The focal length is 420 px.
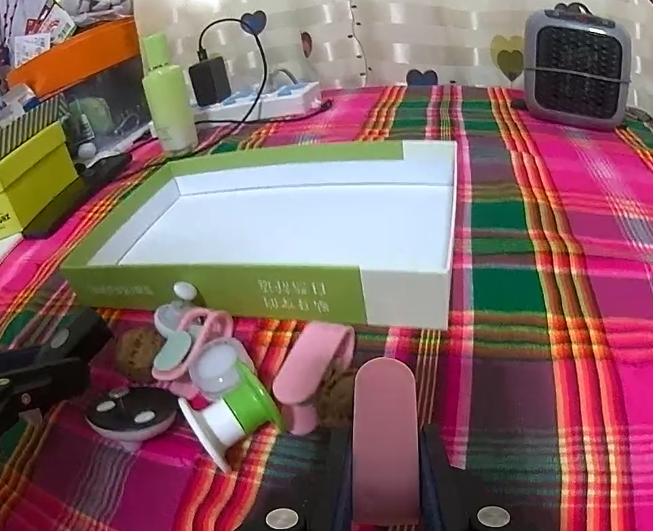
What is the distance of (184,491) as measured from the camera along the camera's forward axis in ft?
0.470

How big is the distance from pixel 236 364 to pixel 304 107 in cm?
41.7

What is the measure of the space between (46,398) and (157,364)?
2.28 inches

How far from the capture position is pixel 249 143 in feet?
1.433

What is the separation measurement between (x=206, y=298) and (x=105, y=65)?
58.3 centimetres

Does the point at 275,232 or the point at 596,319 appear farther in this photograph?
the point at 275,232

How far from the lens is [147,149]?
1.802 feet

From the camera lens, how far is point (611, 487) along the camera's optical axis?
0.355ft

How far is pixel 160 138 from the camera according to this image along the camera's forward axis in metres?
0.466

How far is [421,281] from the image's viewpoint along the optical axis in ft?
0.563

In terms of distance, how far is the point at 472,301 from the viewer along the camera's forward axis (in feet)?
0.647

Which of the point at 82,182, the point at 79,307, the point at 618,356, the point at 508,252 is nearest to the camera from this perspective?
the point at 618,356

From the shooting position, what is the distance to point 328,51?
0.590 metres

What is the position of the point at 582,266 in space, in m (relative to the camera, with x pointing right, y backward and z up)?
(0.143, -0.204, 0.004)

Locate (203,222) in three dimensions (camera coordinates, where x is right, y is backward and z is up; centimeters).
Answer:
(-9.4, -31.2, 3.5)

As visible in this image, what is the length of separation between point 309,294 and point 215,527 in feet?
0.358

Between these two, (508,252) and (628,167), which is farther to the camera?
(628,167)

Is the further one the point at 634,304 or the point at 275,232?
the point at 275,232

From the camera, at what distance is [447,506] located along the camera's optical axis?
0.074 metres

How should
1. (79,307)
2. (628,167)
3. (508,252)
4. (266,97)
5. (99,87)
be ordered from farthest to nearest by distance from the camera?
(99,87) → (266,97) → (628,167) → (79,307) → (508,252)

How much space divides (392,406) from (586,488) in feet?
0.274

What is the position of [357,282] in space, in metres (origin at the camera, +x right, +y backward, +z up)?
(0.013, -0.180, -0.007)

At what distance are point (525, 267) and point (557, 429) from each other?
0.333ft
